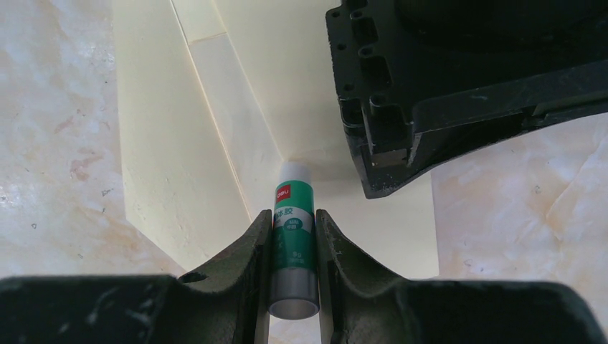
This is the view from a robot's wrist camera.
**Could you tell me how far apart the green glue stick at [292, 247] and point [153, 298] really are?**
0.094 meters.

**What's the camera depth reading for the green glue stick at [292, 247]?**
0.125 meters.

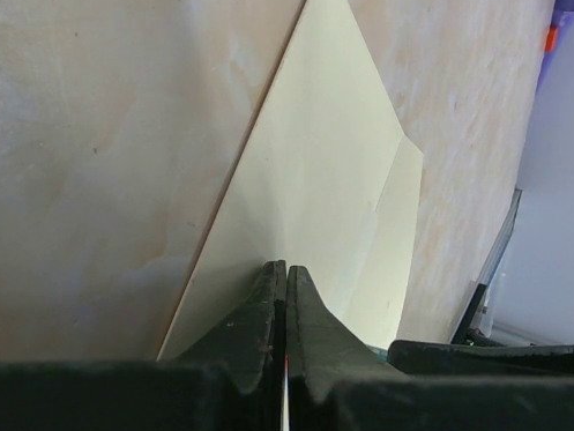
**Could you tell me how far apart point [449, 280] and point [184, 216] really are?**
0.374 meters.

**What's the camera depth reading for point [449, 280]?**
0.443 meters.

